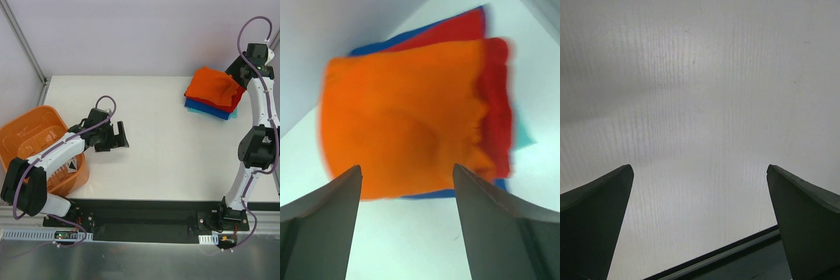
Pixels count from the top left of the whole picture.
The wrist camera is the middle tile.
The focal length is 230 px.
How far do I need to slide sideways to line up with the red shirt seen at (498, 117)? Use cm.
right 10.0
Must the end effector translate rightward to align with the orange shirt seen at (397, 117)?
no
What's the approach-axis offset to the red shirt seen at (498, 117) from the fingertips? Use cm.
9.8
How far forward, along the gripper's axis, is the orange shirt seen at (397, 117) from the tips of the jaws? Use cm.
11.3
